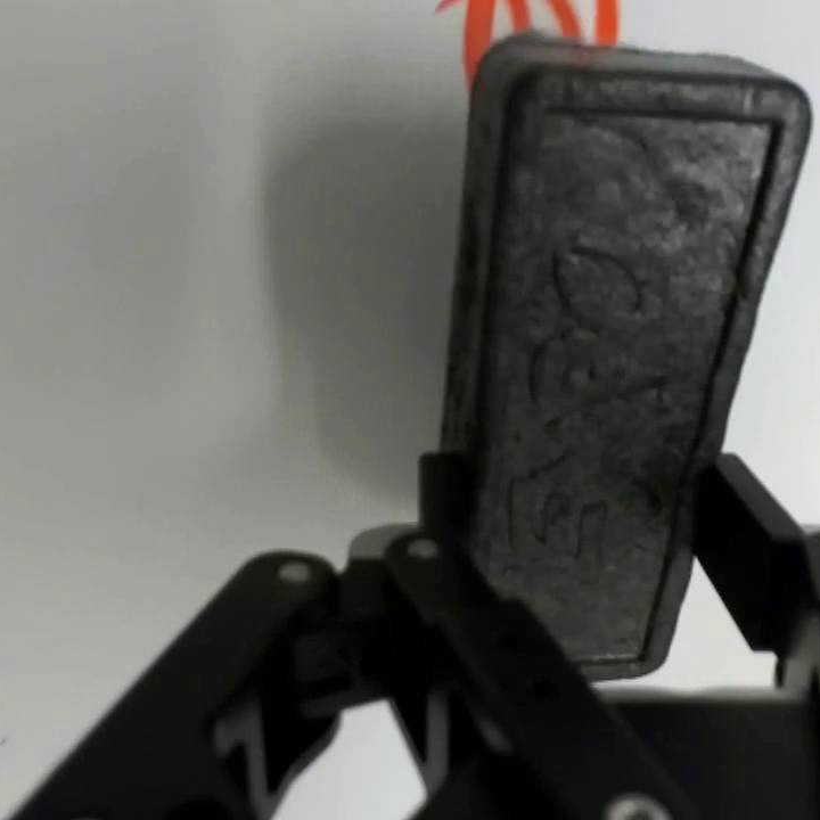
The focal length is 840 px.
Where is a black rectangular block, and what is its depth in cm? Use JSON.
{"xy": [637, 146], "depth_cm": 13.0}
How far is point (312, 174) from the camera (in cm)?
20.7
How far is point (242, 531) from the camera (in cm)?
24.2
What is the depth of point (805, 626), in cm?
10.9
